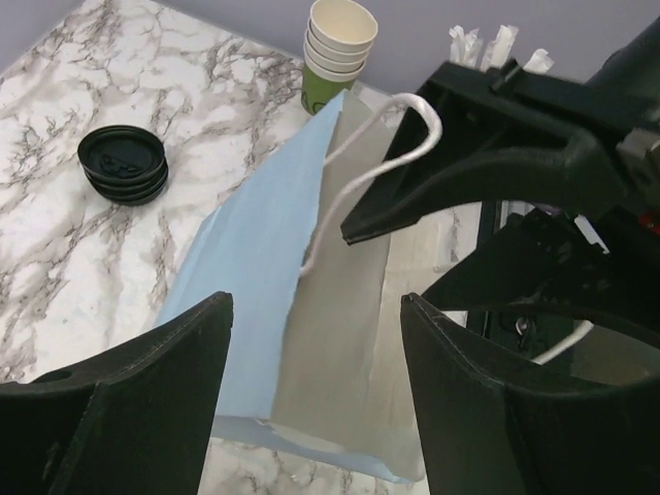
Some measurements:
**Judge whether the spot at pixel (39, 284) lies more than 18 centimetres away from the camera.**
yep

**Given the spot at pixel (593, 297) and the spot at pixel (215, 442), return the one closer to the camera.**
the spot at pixel (593, 297)

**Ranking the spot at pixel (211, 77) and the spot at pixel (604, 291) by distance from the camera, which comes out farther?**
the spot at pixel (211, 77)

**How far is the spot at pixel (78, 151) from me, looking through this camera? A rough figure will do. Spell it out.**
forty-five centimetres

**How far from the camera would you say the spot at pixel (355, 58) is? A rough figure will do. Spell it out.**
fifty-two centimetres

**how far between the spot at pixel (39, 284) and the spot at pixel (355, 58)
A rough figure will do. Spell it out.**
forty-six centimetres

